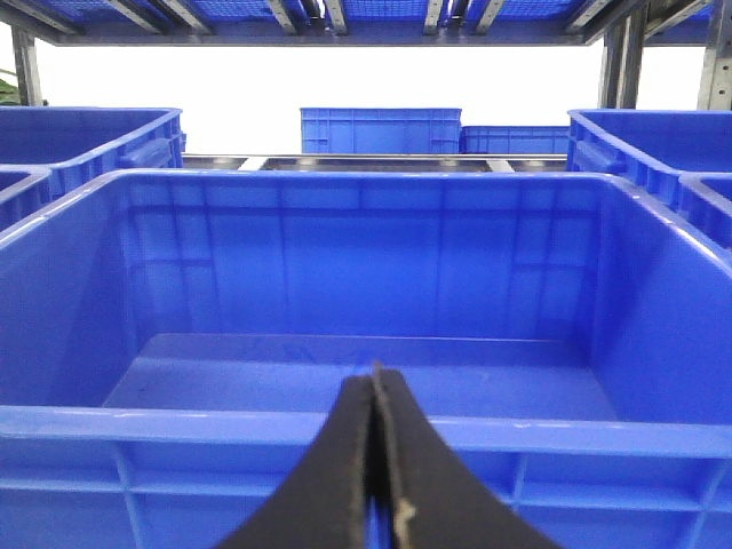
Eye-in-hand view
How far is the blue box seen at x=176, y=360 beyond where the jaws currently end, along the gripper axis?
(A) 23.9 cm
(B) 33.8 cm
(B)
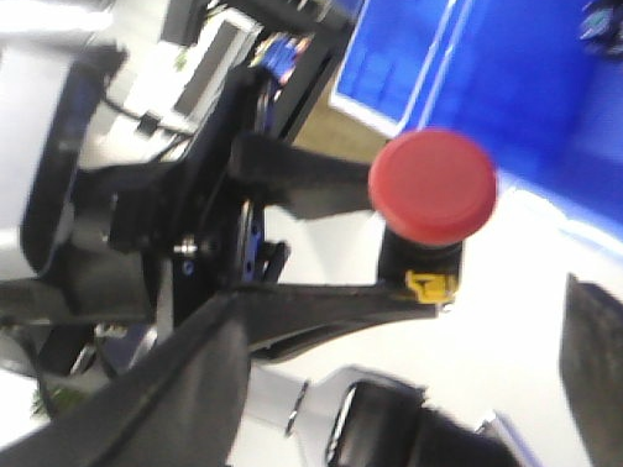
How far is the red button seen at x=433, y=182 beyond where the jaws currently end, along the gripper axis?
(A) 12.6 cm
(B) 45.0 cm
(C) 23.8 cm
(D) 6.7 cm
(D)
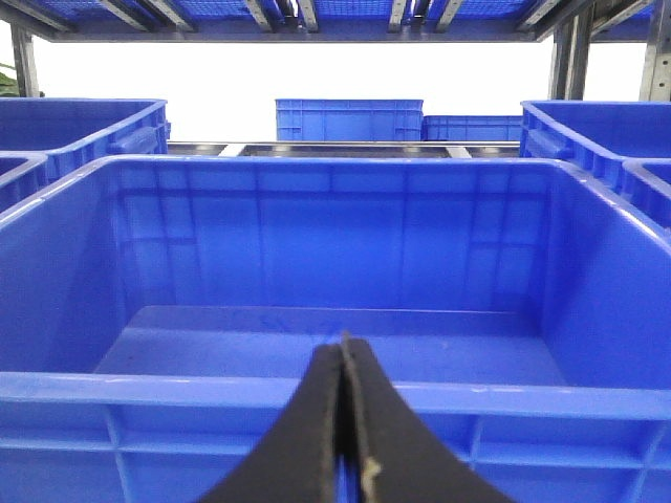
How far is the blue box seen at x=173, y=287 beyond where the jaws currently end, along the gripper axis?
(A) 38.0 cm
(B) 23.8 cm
(A)
